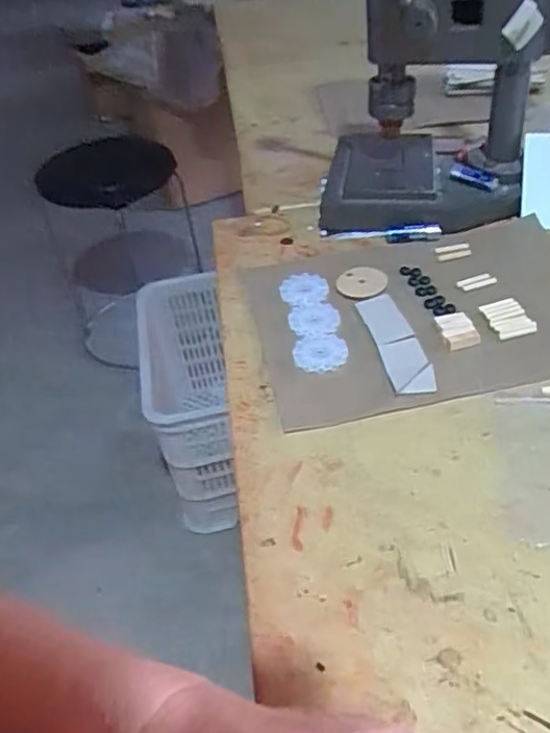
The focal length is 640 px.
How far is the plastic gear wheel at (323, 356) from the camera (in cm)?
46.7
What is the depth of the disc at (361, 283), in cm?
53.4
